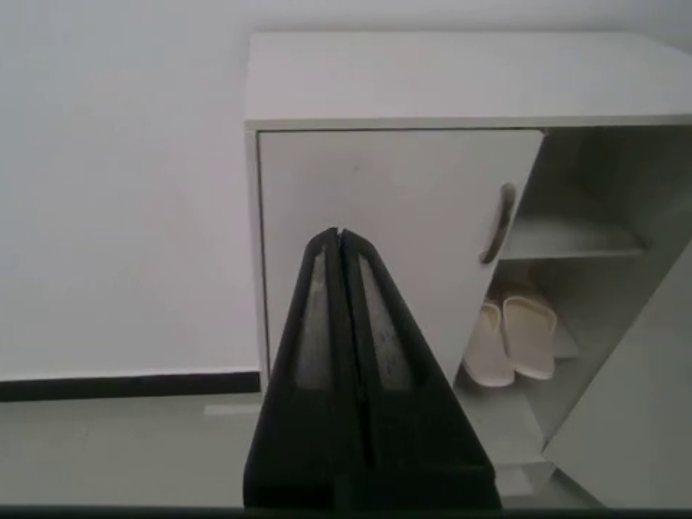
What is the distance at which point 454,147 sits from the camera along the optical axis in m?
0.391

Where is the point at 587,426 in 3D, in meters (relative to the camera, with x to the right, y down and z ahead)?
(0.345, 0.241, 0.715)

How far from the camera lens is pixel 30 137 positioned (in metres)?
0.590

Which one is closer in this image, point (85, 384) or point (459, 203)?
point (459, 203)

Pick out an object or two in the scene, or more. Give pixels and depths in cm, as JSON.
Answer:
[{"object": "shelf", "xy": [571, 238], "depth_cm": 61.2}]

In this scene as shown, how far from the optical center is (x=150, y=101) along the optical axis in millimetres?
586

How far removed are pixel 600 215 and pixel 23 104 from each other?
0.758 metres

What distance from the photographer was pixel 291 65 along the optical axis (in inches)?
17.69

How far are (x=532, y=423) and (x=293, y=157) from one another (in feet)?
2.313

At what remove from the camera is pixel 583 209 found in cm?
66.4

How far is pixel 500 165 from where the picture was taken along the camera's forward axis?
40.8cm

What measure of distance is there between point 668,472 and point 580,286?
0.859ft

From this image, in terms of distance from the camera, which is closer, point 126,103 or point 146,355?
point 126,103

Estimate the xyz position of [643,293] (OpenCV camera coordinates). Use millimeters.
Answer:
(358, 41, 609)

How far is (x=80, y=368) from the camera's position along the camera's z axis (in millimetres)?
875

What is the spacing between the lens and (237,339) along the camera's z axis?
0.883m

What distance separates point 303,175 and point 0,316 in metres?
0.706
